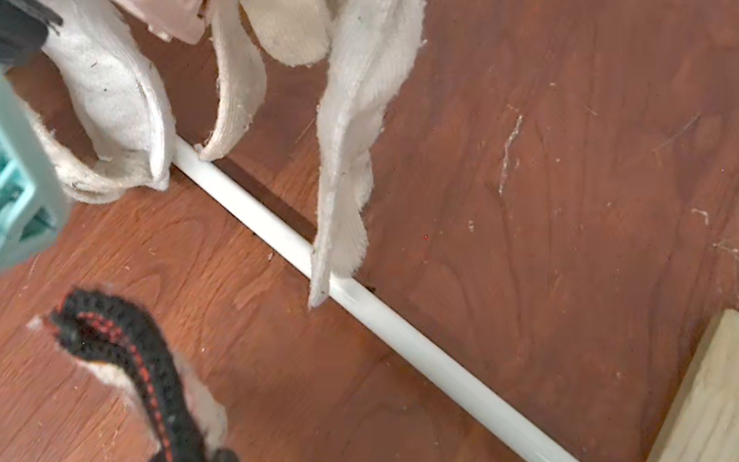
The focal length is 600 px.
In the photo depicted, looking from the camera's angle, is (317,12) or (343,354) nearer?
(317,12)

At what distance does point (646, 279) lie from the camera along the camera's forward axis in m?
0.357

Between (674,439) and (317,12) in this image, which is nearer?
(317,12)

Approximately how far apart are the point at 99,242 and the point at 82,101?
87 mm

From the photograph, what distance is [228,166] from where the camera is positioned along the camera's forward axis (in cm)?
33.9

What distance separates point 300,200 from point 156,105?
0.382 ft

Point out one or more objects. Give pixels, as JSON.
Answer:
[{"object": "glove", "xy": [115, 335]}]

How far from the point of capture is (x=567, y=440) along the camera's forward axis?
32.1 cm

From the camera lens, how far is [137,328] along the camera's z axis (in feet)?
0.280

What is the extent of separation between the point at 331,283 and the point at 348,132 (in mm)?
118

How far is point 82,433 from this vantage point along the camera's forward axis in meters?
0.280

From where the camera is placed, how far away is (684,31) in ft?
1.373

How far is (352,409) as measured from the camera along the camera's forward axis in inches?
12.08

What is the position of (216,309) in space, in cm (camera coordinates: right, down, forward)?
(-8.1, 3.8, 31.2)

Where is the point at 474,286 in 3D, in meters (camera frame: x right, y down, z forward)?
(0.048, 0.024, 0.339)

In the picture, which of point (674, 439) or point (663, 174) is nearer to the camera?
point (674, 439)

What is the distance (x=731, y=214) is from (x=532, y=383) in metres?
0.142

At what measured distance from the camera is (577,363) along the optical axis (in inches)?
13.17
